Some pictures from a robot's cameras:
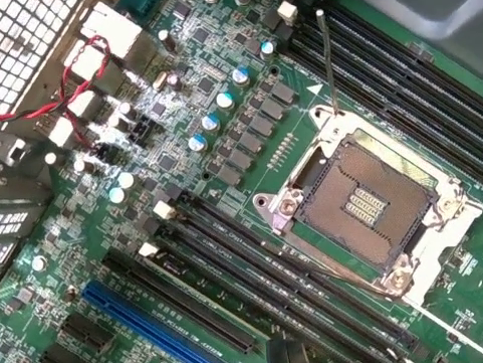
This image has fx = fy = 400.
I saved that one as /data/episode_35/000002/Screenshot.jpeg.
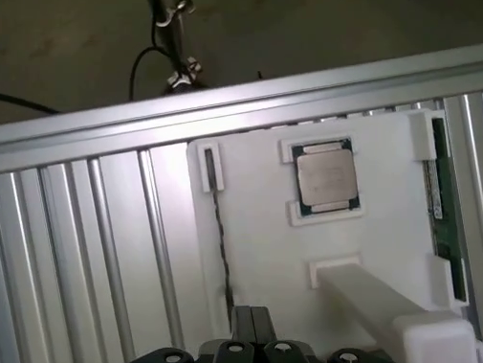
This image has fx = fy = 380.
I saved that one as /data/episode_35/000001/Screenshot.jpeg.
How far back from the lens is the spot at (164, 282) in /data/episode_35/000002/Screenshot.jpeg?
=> 209 mm
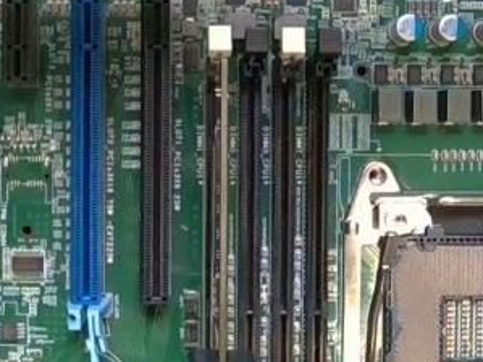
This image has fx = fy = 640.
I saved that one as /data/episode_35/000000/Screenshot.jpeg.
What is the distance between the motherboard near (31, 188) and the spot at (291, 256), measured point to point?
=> 83 mm
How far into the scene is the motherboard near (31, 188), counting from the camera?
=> 191 mm
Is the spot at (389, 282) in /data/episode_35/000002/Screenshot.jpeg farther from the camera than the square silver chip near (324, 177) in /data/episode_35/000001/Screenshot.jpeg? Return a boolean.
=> False
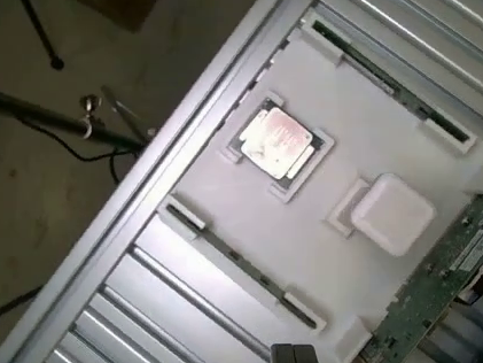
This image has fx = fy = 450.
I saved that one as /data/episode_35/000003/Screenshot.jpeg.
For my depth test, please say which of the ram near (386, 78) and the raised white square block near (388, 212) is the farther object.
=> The ram
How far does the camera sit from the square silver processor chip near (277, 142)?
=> 327 mm
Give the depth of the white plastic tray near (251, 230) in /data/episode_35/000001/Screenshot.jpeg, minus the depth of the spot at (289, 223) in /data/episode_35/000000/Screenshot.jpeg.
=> 91 mm
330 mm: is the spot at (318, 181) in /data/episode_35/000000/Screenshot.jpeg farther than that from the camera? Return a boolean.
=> False
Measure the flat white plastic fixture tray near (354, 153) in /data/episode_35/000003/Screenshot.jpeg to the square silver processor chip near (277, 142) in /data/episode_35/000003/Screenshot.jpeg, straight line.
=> 59 mm
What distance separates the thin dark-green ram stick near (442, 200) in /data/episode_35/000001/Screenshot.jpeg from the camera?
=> 285 mm
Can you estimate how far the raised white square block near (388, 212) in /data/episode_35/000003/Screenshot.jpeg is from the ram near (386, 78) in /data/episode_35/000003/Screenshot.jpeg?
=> 152 mm
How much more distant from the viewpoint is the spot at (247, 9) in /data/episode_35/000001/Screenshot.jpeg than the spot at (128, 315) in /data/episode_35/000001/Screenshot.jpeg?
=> 853 mm
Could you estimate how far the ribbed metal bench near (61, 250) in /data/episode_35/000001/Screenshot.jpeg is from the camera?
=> 289 mm
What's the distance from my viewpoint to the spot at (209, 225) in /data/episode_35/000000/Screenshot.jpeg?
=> 197 mm
